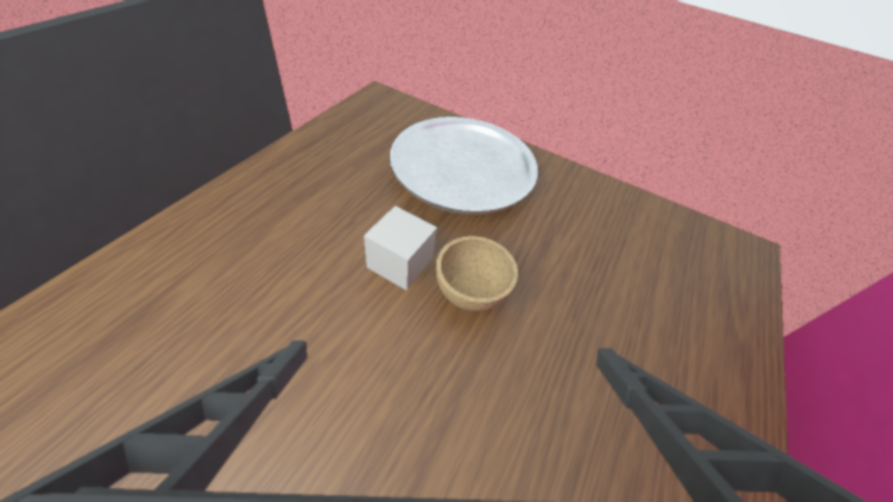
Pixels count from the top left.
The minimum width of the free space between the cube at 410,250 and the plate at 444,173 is 0.052m.
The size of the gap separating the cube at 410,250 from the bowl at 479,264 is 0.016m.
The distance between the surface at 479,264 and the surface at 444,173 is 0.159m.
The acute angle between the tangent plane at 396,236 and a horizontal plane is 0 degrees.
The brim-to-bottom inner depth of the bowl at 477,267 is 0.037m.
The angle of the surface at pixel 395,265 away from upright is 0 degrees.
